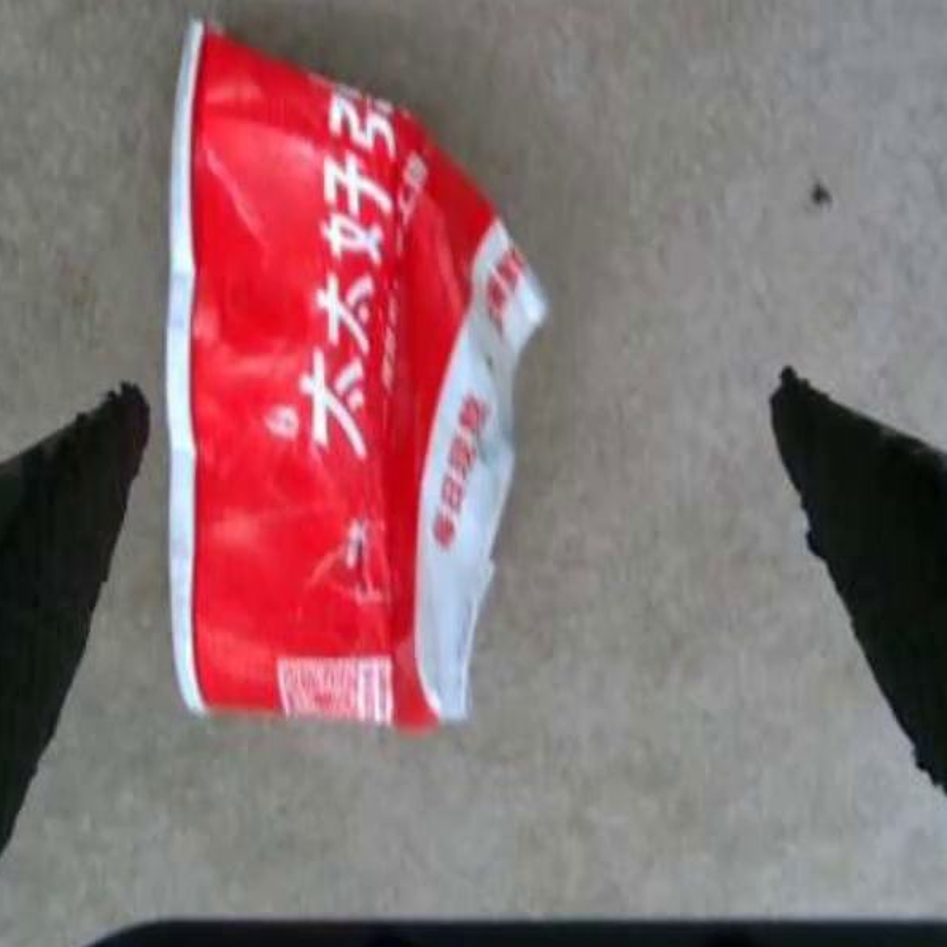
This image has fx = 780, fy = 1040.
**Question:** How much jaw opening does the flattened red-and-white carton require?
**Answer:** 97 mm

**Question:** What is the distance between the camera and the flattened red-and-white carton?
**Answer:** 225 mm

